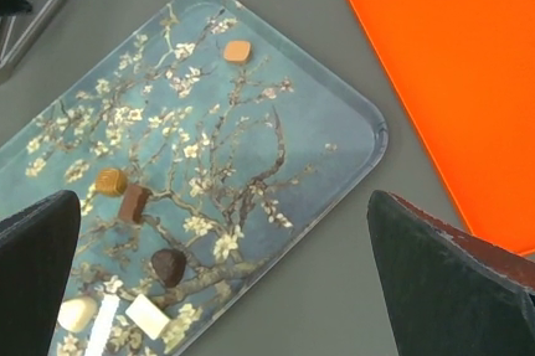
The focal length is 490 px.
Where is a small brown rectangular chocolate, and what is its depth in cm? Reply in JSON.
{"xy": [137, 195], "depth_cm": 46.5}
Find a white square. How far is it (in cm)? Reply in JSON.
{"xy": [148, 316], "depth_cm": 41.4}
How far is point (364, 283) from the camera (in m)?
0.396
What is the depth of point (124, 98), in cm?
54.3
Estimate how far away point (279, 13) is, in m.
0.542
